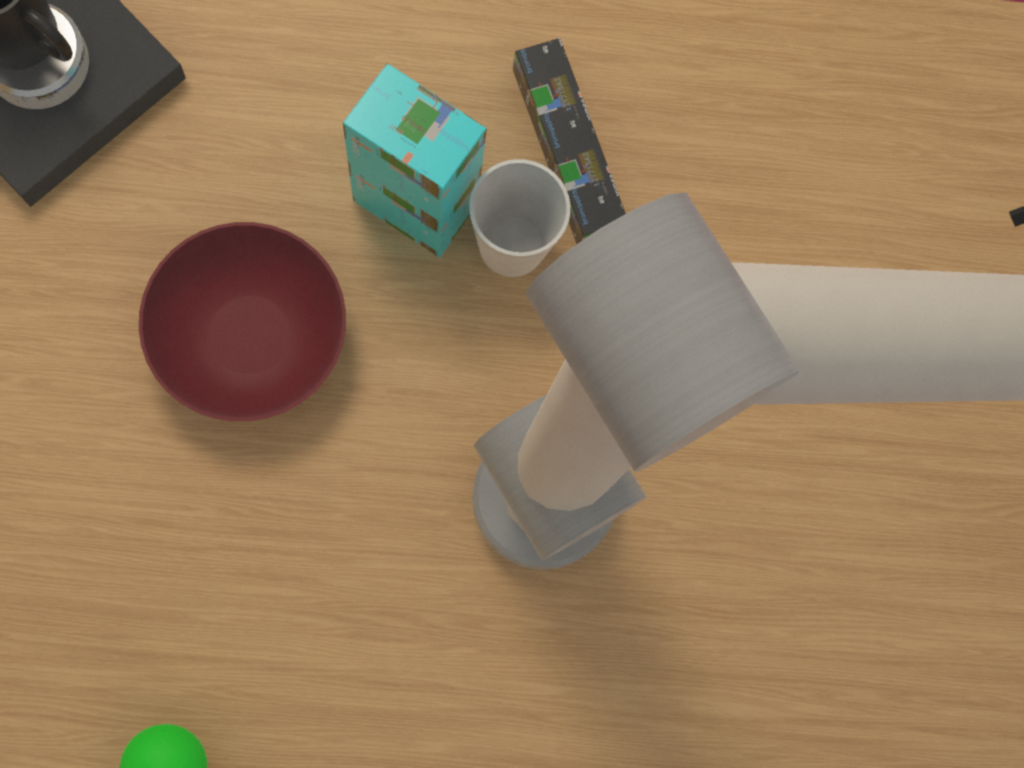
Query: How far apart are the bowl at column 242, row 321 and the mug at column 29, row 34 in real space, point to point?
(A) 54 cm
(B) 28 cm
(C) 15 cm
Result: B
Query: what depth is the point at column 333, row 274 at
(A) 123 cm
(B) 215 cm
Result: A
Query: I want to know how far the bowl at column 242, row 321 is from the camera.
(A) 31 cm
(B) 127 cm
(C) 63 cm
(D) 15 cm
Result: B
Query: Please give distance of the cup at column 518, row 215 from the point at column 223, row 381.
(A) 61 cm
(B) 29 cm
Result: B
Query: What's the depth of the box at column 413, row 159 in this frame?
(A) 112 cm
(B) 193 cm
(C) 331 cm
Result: A
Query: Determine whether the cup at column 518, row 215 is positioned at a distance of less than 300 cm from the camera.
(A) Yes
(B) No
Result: A
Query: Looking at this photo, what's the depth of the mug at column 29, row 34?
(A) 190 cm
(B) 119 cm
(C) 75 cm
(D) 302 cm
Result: B
